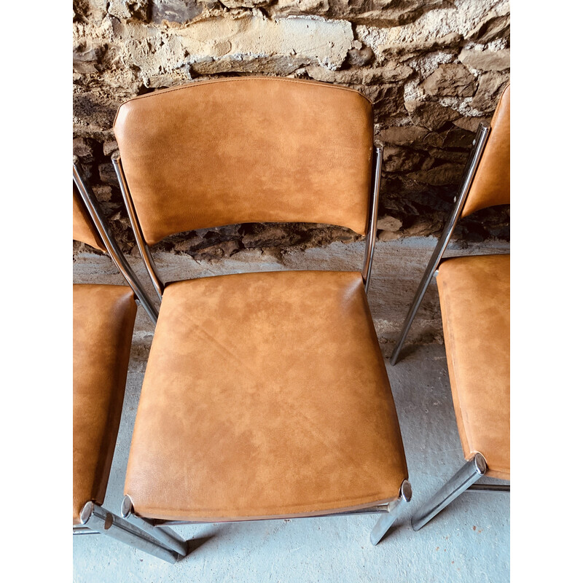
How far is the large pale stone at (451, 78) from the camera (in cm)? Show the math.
Opposite edges: (420, 85), (476, 85)
Physical size ≈ 11.6 cm
Size in the image = 476 - 420 = 56 px
Focal length ≈ 460 px
Depth = focal length × physical size / size in the image = 460 × 11.6 / 56 = 95.3 cm
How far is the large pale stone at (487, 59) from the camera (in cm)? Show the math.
Opposite edges: (459, 60), (510, 60)
Physical size ≈ 10.2 cm
Size in the image = 510 - 459 = 51 px
Depth = focal length × physical size / size in the image = 460 × 10.2 / 51 = 92.0 cm
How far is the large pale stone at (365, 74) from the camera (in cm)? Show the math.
Opposite edges: (307, 75), (412, 75)
Physical size ≈ 21.5 cm
Size in the image = 412 - 307 = 105 px
Depth = focal length × physical size / size in the image = 460 × 21.5 / 105 = 94.2 cm
